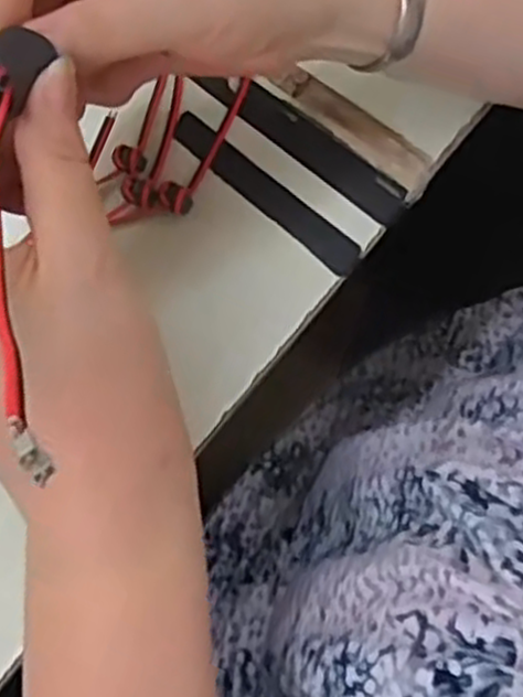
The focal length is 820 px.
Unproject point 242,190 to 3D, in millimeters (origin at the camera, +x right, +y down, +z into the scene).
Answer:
(-8, -69, 345)

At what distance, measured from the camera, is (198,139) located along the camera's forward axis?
348 millimetres

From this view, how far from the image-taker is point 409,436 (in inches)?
13.20

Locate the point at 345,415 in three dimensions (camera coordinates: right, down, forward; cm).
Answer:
(5.0, 3.6, 53.1)

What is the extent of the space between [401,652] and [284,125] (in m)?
0.207

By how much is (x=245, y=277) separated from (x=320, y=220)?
0.132 ft

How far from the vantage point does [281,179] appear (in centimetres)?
34.8

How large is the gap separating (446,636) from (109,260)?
0.442ft

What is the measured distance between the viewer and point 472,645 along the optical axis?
23.9cm

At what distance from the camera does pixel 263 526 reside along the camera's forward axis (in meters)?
0.501

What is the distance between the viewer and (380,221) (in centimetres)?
34.8

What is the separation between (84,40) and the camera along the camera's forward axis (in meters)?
0.229

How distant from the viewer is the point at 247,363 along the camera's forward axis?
33.2 centimetres

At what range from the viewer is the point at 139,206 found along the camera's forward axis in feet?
1.074

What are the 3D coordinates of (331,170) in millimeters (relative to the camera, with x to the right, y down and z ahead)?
(30, -78, 350)
